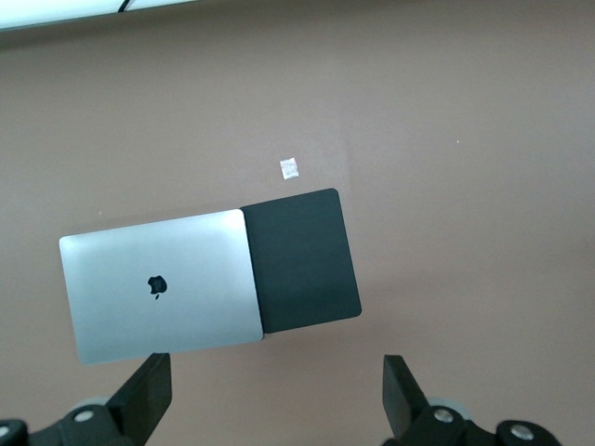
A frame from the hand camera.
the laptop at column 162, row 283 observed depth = 22.2 in
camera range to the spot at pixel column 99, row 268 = 22.4 in
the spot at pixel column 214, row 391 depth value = 22.9 in
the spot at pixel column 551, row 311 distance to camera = 22.0 in
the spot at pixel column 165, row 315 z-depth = 22.2 in
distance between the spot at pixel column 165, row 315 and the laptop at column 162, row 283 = 2.0 in
